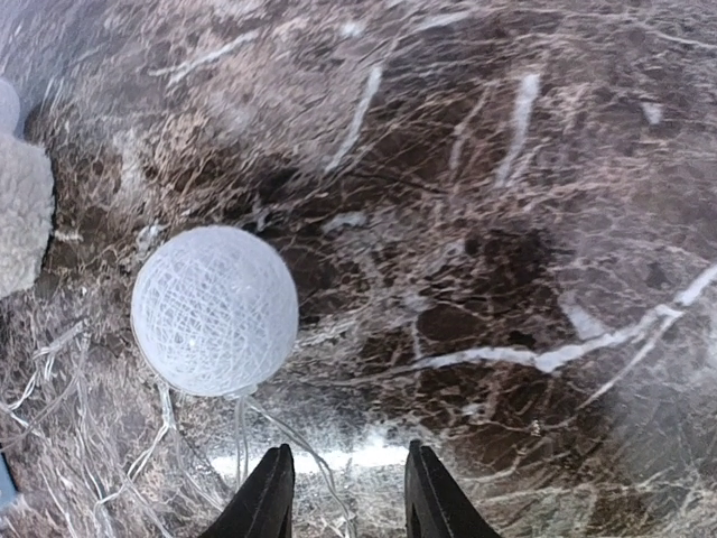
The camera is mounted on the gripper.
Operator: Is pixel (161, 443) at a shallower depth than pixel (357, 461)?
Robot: No.
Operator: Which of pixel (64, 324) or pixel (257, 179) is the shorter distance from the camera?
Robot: pixel (257, 179)
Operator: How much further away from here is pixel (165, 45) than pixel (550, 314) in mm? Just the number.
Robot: 38
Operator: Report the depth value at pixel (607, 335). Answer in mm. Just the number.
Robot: 102
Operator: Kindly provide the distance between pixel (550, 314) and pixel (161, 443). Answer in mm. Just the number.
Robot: 171
